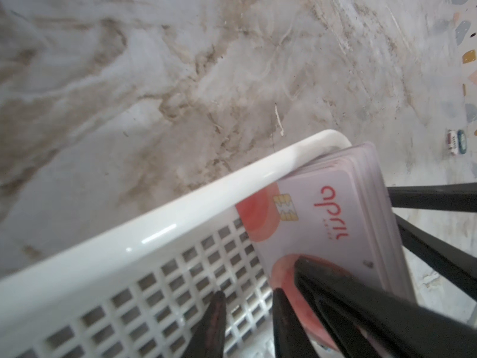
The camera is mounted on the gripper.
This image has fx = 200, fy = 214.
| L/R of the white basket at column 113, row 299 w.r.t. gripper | left |
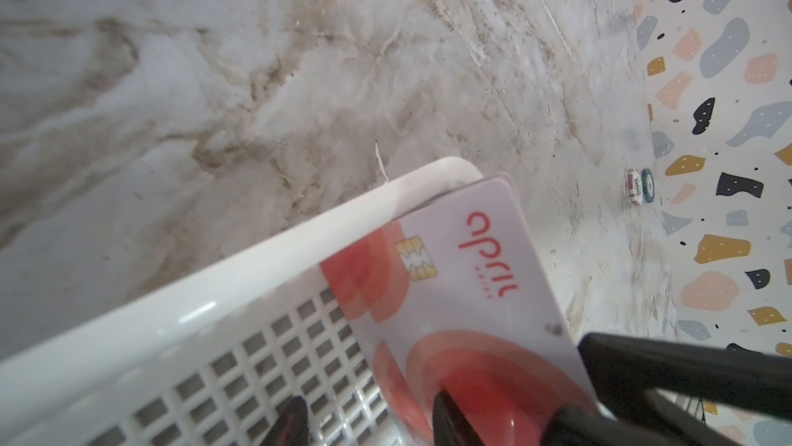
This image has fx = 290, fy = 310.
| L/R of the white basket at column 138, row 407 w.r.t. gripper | left |
